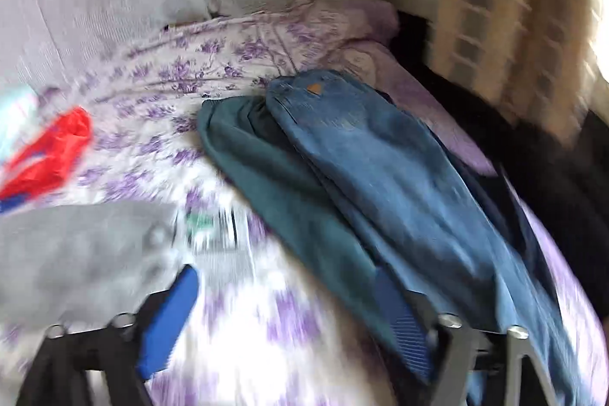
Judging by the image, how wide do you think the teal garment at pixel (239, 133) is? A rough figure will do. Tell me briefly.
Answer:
The teal garment at pixel (239, 133) is roughly 6 cm across.
